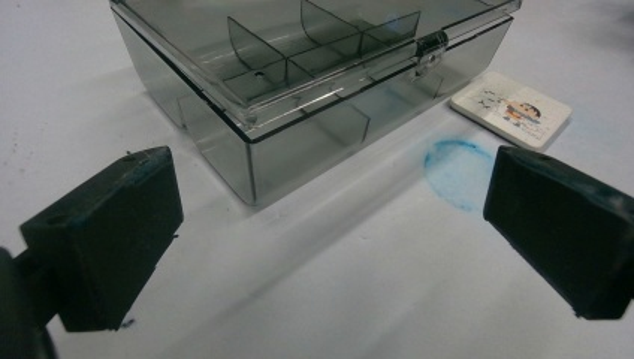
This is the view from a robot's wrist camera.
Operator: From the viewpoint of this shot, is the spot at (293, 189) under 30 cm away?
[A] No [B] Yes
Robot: B
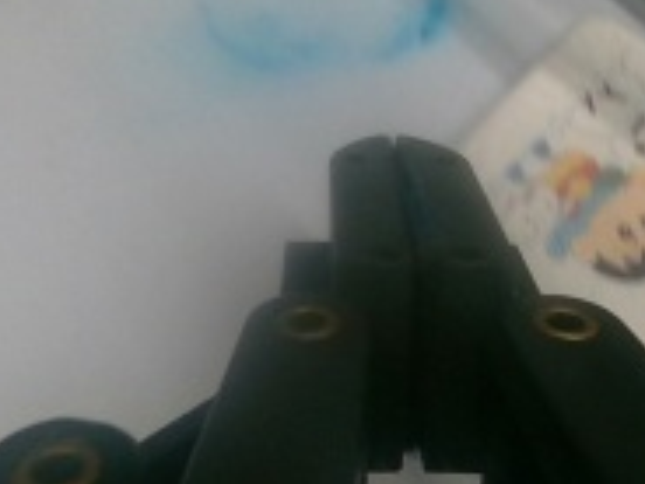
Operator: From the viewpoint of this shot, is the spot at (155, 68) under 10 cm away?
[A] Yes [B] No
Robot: B
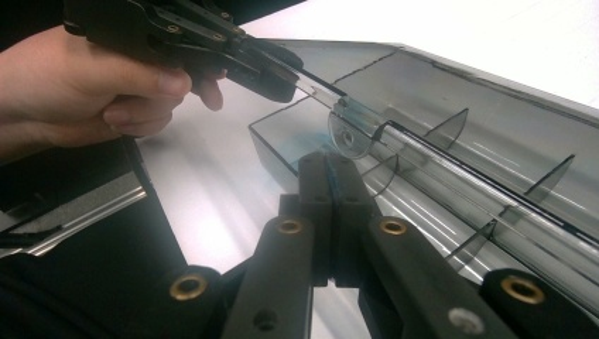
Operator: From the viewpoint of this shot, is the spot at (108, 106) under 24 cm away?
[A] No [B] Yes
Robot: B
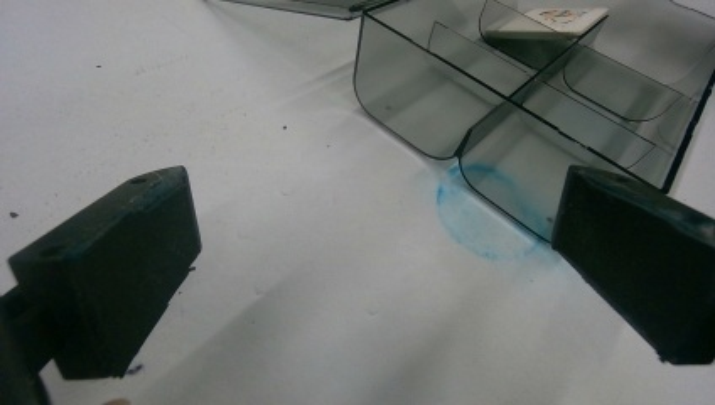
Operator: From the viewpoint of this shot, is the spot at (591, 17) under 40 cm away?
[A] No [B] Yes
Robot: B
